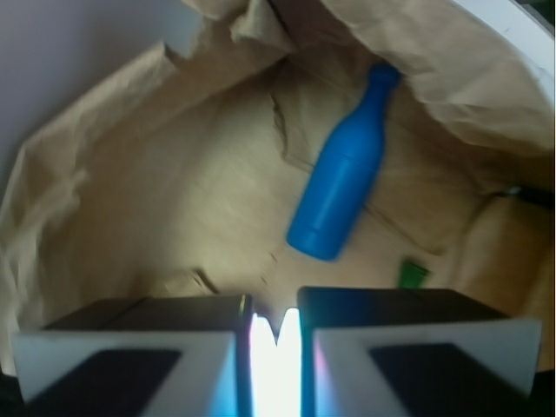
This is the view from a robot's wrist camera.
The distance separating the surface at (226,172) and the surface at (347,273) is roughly 4.0 inches.
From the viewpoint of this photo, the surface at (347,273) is 7.3 inches away.
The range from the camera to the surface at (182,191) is 7.2 inches.
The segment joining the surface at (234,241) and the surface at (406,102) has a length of 5.4 inches.
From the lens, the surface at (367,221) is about 7.1 inches away.
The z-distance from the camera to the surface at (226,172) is 7.2 inches.
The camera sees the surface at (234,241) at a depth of 7.4 inches.
